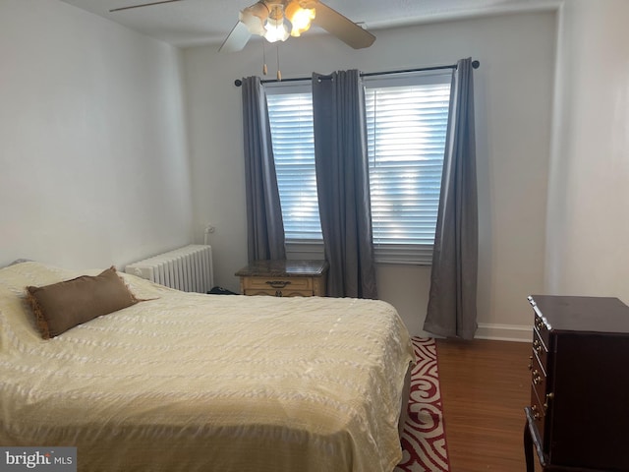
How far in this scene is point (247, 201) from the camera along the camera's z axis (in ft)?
12.7

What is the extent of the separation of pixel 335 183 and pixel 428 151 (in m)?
0.80

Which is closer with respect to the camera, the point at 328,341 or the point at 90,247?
the point at 328,341

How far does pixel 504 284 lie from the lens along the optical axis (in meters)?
3.63

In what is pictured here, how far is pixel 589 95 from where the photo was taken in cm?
242

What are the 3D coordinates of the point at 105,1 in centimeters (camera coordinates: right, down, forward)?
(-132, -148, 277)

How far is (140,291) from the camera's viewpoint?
275 centimetres

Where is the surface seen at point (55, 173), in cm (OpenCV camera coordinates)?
(-158, -38, 268)

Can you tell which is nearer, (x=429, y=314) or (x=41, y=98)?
(x=41, y=98)

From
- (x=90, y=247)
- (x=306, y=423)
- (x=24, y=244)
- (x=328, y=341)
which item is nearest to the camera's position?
(x=306, y=423)

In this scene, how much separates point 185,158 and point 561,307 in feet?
11.1

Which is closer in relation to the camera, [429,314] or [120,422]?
[120,422]

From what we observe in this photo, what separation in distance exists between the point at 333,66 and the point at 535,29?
1564mm

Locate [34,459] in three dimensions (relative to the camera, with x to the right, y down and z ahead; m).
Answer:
(-0.95, 0.76, 1.49)

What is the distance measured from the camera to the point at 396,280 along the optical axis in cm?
387

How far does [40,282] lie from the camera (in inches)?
89.4

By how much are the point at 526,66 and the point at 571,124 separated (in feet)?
2.76

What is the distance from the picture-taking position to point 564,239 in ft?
9.36

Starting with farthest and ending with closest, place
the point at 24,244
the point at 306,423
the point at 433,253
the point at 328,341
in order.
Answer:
the point at 433,253
the point at 24,244
the point at 328,341
the point at 306,423

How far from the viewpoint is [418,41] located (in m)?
3.54

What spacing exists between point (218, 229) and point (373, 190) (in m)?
1.52

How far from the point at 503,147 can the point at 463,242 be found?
0.83 metres

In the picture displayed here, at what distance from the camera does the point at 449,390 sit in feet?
9.43
